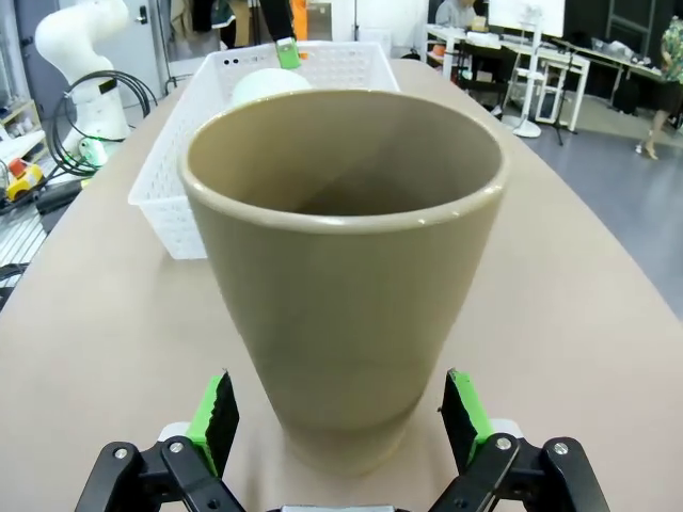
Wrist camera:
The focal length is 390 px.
- need distance the spot at pixel (x=560, y=394) to the spot at pixel (x=458, y=52)
1: 295.1 cm
2: 493.8 cm
3: 176.3 cm
- 1
- Which is closer: the spot at pixel (x=560, y=394), the spot at pixel (x=77, y=306)?
1: the spot at pixel (x=77, y=306)
2: the spot at pixel (x=560, y=394)
- 2
- How far back from the lens is the spot at pixel (x=629, y=446)?
1: 31.6 cm
2: 17.3 cm
3: 9.5 cm
- 2
- Which of the spot at pixel (x=33, y=83) and the spot at pixel (x=458, y=52) is the camera farther from?
1: the spot at pixel (x=33, y=83)
2: the spot at pixel (x=458, y=52)
- 1
